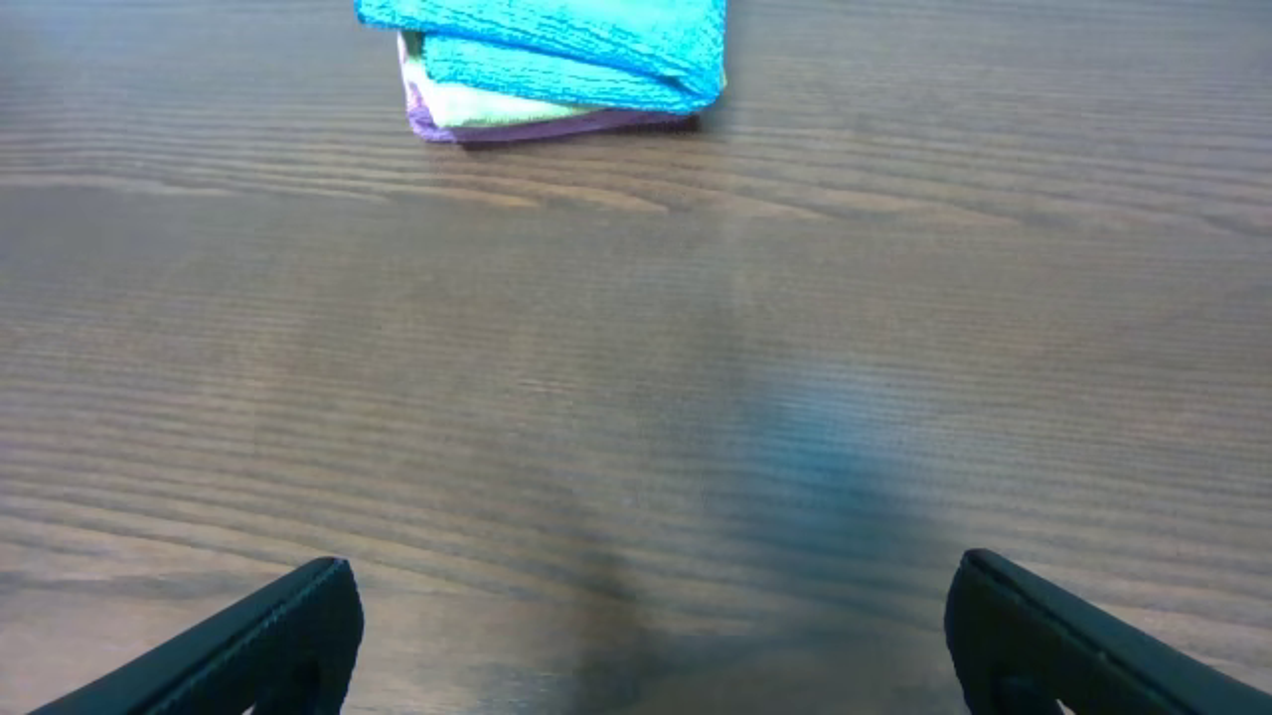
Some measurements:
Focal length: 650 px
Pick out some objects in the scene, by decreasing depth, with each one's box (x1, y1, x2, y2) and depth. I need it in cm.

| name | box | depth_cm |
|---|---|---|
| purple towel | [403, 75, 694, 143] | 32.3 |
| blue towel | [356, 0, 725, 113] | 27.7 |

